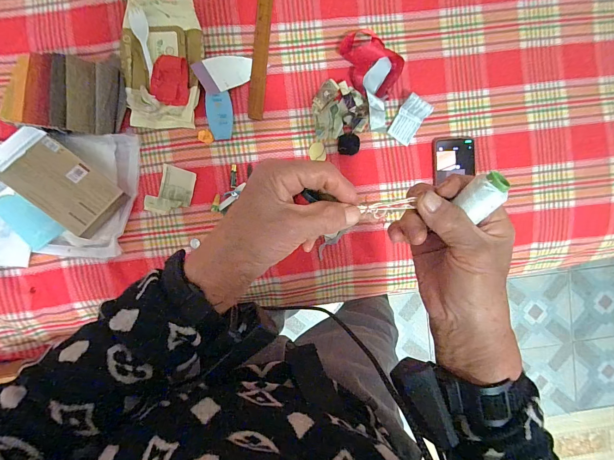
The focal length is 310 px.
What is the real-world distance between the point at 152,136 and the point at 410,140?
0.472 metres

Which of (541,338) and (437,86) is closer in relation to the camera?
(437,86)

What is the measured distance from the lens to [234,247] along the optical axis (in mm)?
225

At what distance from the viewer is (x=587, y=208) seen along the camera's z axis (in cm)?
61.0

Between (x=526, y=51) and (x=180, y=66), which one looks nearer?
(x=180, y=66)

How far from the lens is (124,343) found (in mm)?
227

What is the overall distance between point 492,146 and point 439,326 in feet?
1.558

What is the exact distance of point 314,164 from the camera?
0.244 m

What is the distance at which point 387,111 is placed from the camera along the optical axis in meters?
0.584

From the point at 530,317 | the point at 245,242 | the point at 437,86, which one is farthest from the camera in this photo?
the point at 530,317

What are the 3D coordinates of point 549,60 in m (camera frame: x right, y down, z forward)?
(0.463, -0.324, 0.600)

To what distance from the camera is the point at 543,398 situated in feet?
4.421

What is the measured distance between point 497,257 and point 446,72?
486 mm

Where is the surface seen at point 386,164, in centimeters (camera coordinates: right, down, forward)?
(14.8, -12.3, 58.6)

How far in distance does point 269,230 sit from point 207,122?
40.9 cm

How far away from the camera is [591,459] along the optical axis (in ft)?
4.605

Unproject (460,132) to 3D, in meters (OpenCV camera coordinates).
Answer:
(0.292, -0.185, 0.597)

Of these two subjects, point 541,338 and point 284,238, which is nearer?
point 284,238

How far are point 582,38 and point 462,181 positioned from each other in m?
0.629

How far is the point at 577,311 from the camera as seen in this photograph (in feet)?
4.373

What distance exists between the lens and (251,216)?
8.99 inches

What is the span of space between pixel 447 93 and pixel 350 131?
20.1 centimetres

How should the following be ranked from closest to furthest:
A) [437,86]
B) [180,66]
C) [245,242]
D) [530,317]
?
[245,242]
[180,66]
[437,86]
[530,317]
